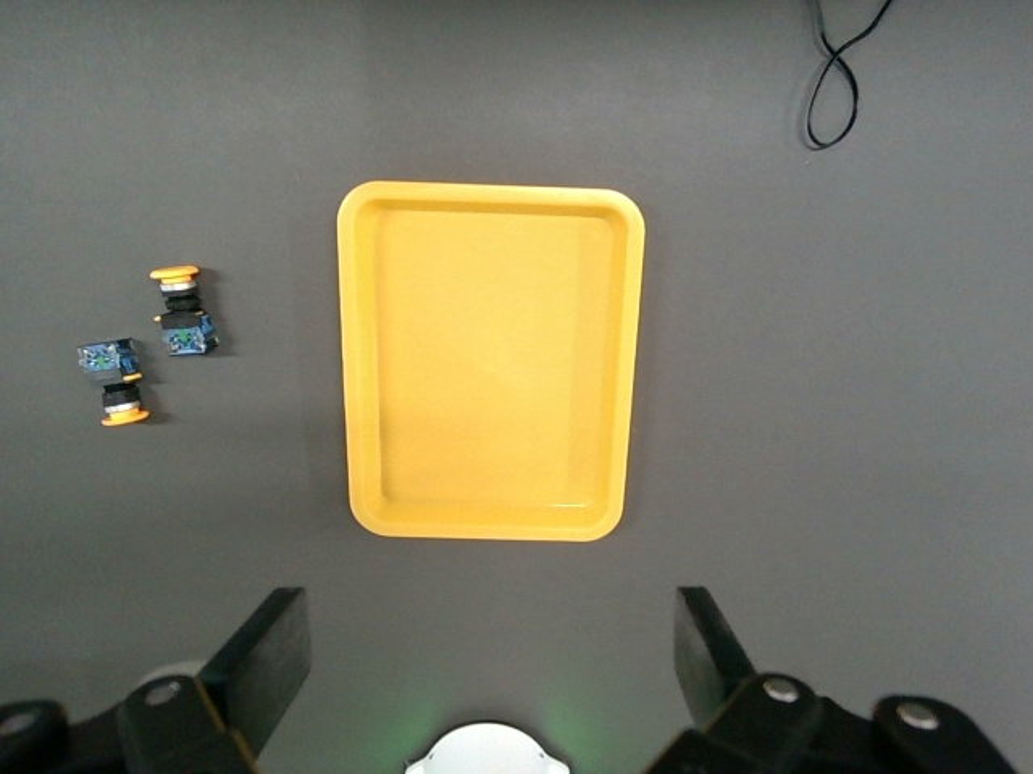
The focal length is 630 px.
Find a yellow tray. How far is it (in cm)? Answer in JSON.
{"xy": [488, 378], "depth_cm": 60.5}
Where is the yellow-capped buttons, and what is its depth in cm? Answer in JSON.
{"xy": [115, 381], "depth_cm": 58.9}
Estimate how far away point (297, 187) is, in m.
0.559
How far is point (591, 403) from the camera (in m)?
0.612
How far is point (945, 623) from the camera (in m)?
0.681
